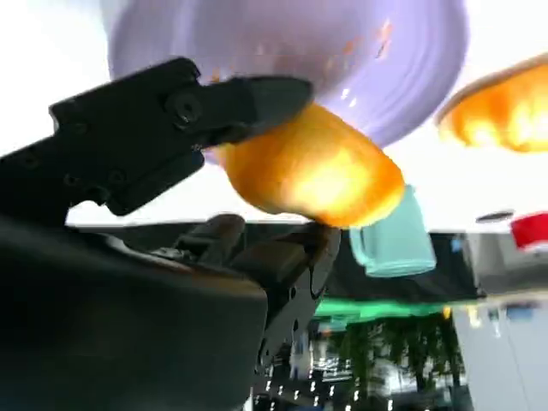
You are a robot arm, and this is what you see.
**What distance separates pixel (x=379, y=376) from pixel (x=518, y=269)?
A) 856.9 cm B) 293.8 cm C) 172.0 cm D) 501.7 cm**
B

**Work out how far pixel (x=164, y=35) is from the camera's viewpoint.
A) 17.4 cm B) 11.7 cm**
A

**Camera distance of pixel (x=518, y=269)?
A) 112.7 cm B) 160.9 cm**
B

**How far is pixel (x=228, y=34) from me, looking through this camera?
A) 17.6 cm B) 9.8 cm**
A

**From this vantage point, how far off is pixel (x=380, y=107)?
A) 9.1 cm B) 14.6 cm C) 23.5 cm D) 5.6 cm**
C

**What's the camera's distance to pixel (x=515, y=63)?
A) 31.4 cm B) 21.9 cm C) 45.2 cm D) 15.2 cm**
B

